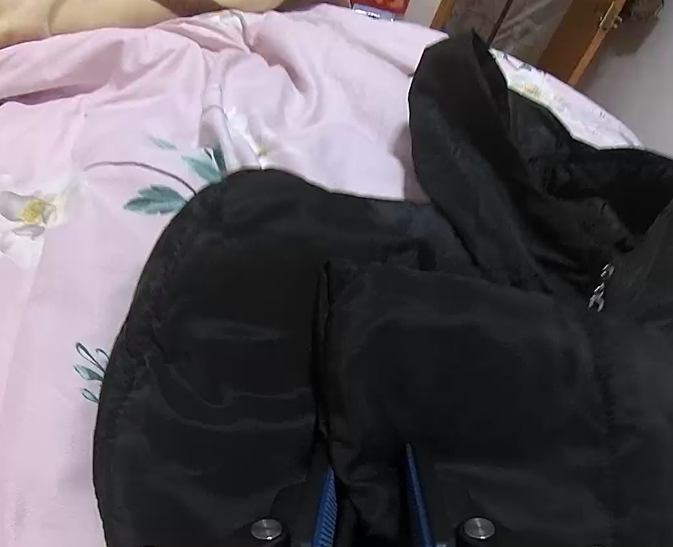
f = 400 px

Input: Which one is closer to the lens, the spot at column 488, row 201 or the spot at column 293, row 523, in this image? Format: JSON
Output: {"value": "spot at column 293, row 523"}
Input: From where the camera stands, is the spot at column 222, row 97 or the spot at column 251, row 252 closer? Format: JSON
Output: {"value": "spot at column 251, row 252"}
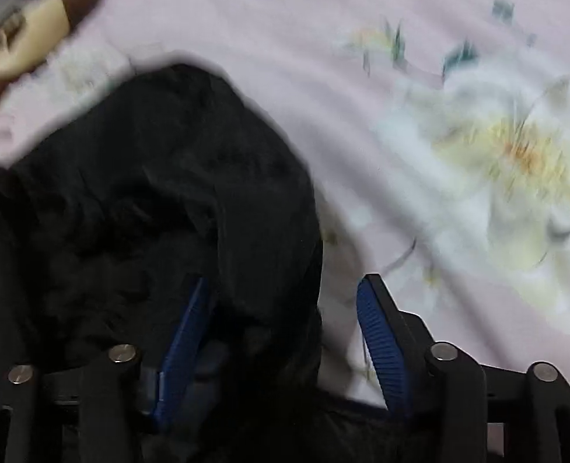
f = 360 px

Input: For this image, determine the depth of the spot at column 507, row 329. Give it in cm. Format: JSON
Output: {"value_cm": 14.6}
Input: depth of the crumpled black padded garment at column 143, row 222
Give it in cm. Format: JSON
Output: {"value_cm": 23.7}
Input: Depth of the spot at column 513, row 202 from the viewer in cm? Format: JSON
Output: {"value_cm": 17.0}
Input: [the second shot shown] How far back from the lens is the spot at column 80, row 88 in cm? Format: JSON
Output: {"value_cm": 39.9}
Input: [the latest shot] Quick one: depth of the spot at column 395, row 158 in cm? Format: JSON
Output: {"value_cm": 21.3}
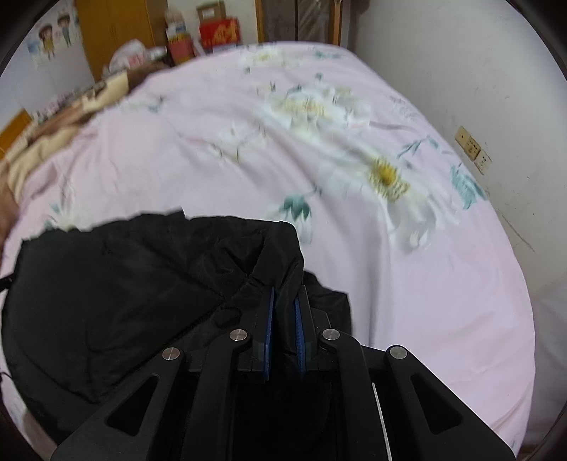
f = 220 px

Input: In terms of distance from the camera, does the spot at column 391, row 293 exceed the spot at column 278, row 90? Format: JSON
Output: {"value": false}
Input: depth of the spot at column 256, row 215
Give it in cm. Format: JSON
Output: {"value_cm": 23.1}
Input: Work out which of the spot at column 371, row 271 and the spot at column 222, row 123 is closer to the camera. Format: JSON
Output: {"value": "spot at column 371, row 271"}
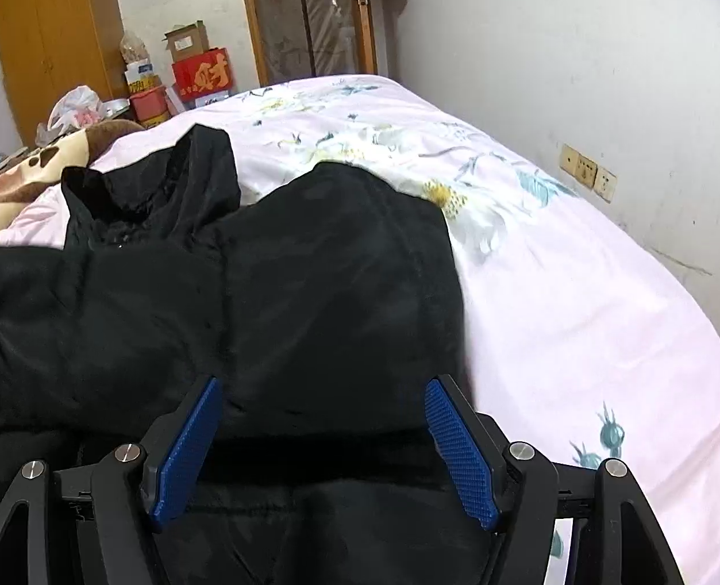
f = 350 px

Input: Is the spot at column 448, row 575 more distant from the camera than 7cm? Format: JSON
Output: {"value": true}
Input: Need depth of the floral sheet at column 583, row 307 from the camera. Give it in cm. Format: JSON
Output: {"value_cm": 22.3}
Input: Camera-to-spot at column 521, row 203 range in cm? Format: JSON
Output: {"value_cm": 29.7}
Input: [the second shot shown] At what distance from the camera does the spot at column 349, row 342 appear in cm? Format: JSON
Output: {"value_cm": 18.4}
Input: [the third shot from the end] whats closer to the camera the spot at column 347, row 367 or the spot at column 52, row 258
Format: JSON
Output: {"value": "spot at column 347, row 367"}
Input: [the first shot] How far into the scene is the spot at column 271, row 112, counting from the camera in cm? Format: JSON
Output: {"value_cm": 34.3}
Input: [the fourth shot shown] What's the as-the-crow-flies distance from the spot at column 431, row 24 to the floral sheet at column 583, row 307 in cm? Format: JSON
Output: {"value_cm": 201.1}
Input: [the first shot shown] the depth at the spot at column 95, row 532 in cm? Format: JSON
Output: {"value_cm": 11.0}
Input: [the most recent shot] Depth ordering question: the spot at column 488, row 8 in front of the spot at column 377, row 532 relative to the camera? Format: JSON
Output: {"value": false}
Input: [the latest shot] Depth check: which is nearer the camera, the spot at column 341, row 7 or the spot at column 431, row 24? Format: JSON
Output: {"value": "spot at column 431, row 24"}
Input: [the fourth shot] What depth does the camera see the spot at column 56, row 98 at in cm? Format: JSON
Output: {"value_cm": 135.3}
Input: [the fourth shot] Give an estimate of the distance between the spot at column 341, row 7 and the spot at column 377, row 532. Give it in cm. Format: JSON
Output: {"value_cm": 316.2}
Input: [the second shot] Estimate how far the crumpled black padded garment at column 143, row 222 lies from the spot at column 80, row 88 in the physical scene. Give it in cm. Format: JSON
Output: {"value_cm": 30.1}
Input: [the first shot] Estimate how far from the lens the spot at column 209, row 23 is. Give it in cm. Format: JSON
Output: {"value_cm": 50.9}
